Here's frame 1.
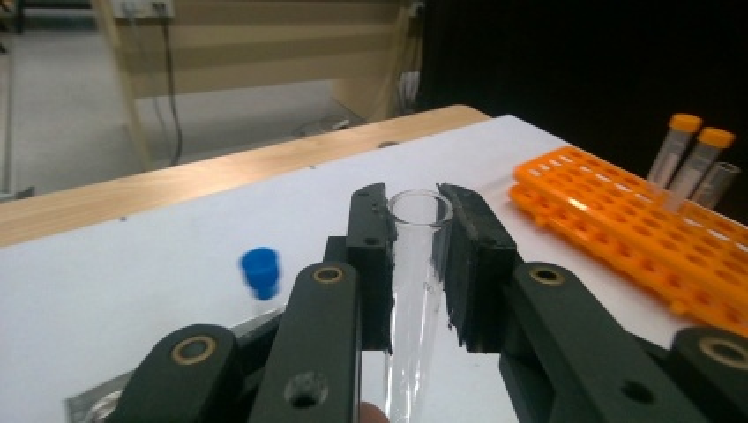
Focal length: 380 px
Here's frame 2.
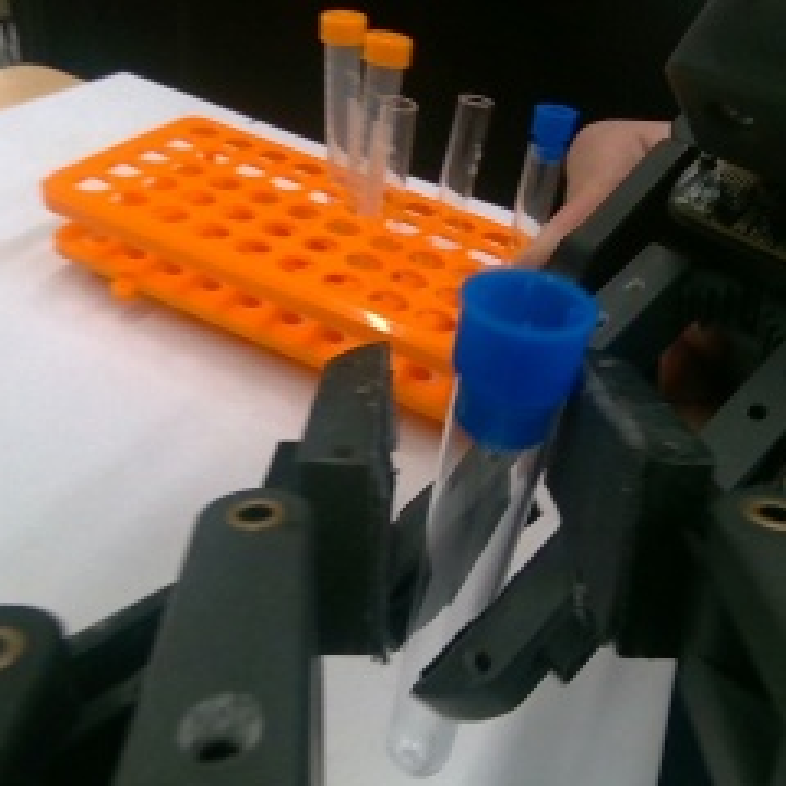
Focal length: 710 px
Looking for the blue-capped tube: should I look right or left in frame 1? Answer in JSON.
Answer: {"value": "left"}
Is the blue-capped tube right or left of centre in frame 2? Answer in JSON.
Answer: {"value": "right"}
